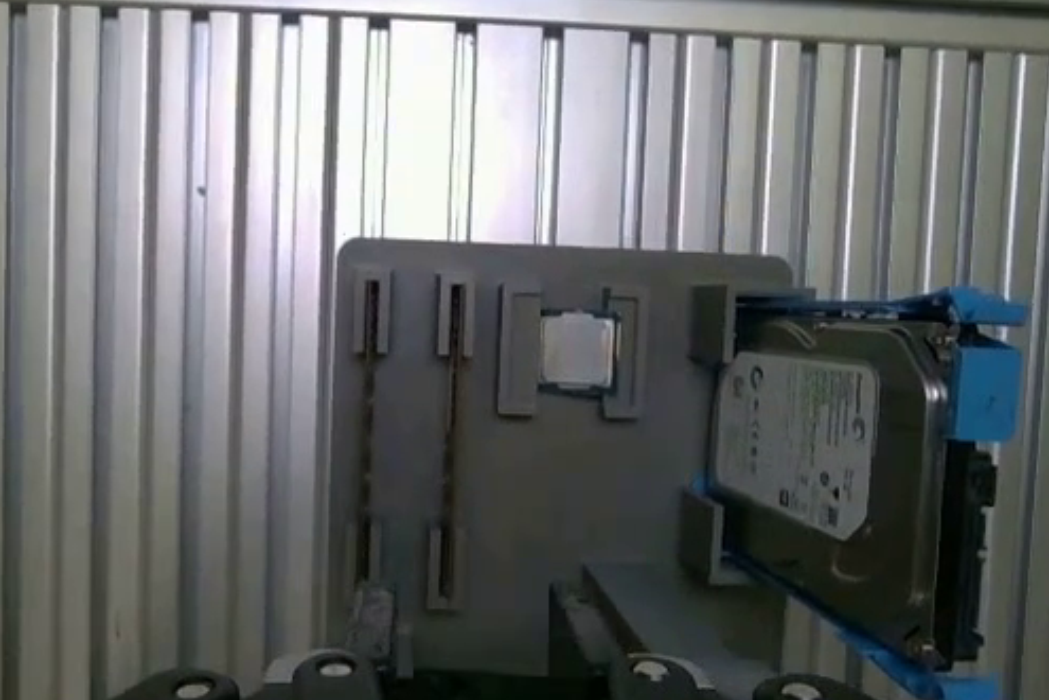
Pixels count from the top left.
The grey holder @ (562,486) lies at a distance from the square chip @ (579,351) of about 2.5in.
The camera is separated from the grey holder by 14.9in.
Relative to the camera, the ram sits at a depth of 14.6in.
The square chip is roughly 1.2in across.
